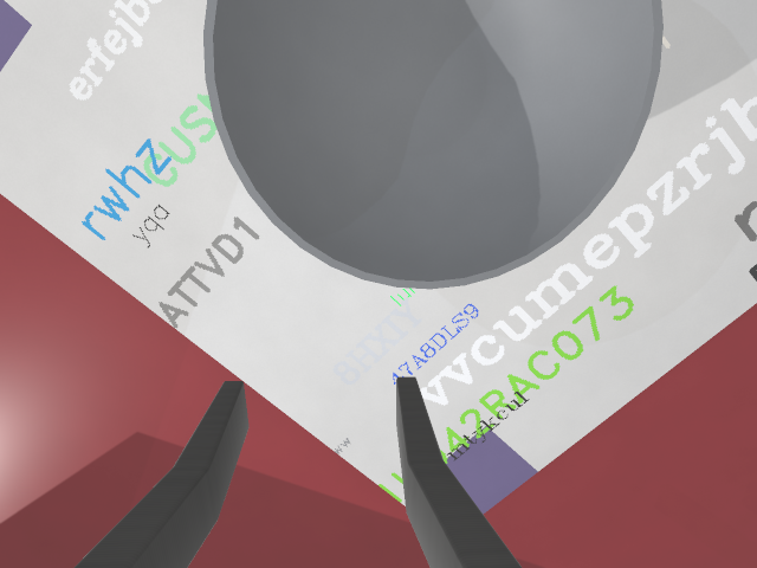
Which side would I find the bowl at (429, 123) on relative to my fingers, left or right?
Options: right | left
right
Which side would I find the spot at (649, 361) on relative to my fingers, left or right?
Options: right | left
right
Which side would I find the spot at (108, 8) on relative to my fingers, left or right?
Options: left | right
left
Which side would I find the spot at (240, 511) on relative to my fingers, left or right?
Options: right | left
left
On the wrist camera, does the arm need to shift up or down to be pointed dead at the bowl?
Options: down | up
up
how far forward must the claw go to be level with the bowl
Options: 480 millimetres | 123 millimetres | 194 millimetres | 305 millimetres
123 millimetres
Tell me whether the spot at (108, 8) is above or below the gripper axis in the wrist view, and how far.
Options: up by 99 millimetres | down by 99 millimetres
up by 99 millimetres
Would moving the gripper 61 millimetres in its pointing direction leave it still before the spot at (108, 8)?
Options: No | Yes
Yes
